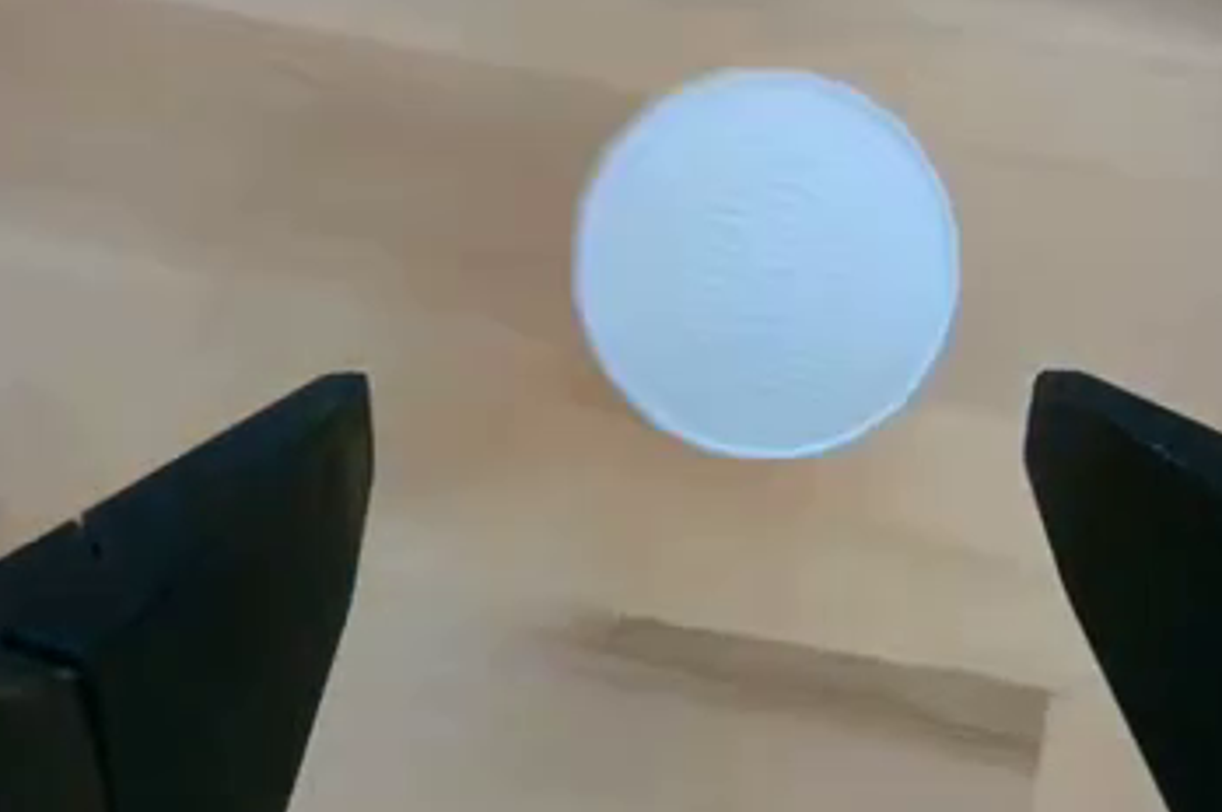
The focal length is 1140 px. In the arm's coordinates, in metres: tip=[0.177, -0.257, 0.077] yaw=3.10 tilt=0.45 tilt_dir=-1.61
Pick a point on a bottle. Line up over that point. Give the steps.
Bottle: pixel (765, 264)
Where the gripper would land: (697, 419)
Offset right in the picture ≈ 0.009 m
Offset up in the picture ≈ 0.019 m
Picture right, in the arm's axes = (cos(yaw), sin(yaw)) = (cos(3.10), sin(3.10)) = (-0.999, 0.042)
Picture up, in the arm's axes = (-sin(yaw), cos(yaw)) = (-0.042, -0.999)
Move = offset right · picture right + offset up · picture up = 0.009 · (-0.999, 0.042) + 0.019 · (-0.042, -0.999) = (-0.010, -0.019) m
New position = tip + move = (0.177, -0.257) + (-0.010, -0.019) = (0.167, -0.276) m
Distance to move = √((-0.010)² + (-0.019)²) = 0.021 m
Lined up already (within 0.02 m)? 0.021 ≥ 0.02, so no
